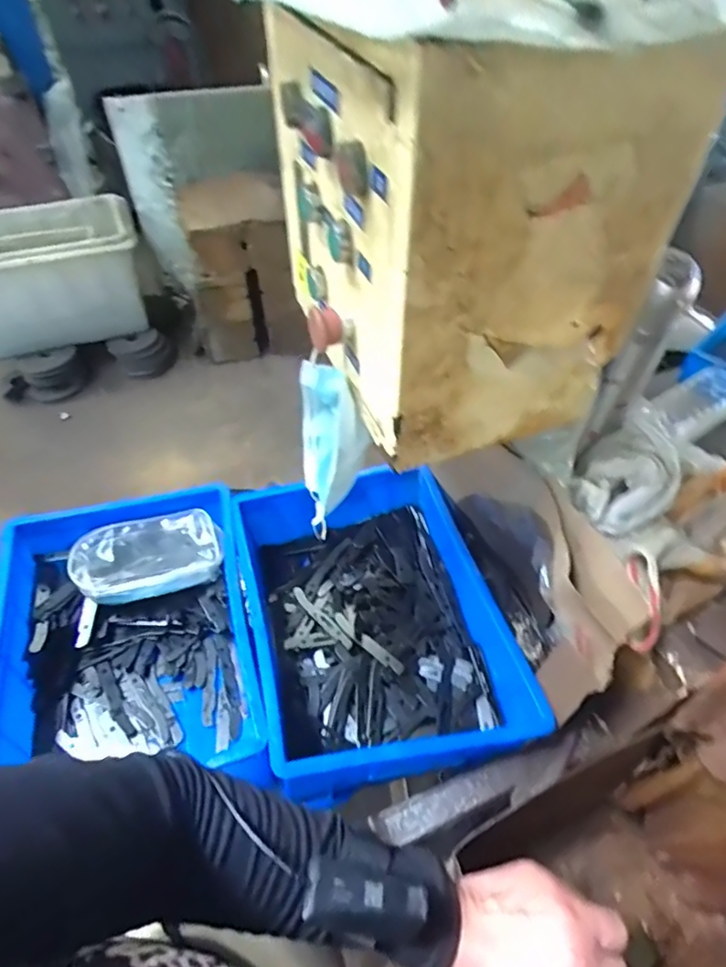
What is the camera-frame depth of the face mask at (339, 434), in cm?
54.7
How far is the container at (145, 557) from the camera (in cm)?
76.9
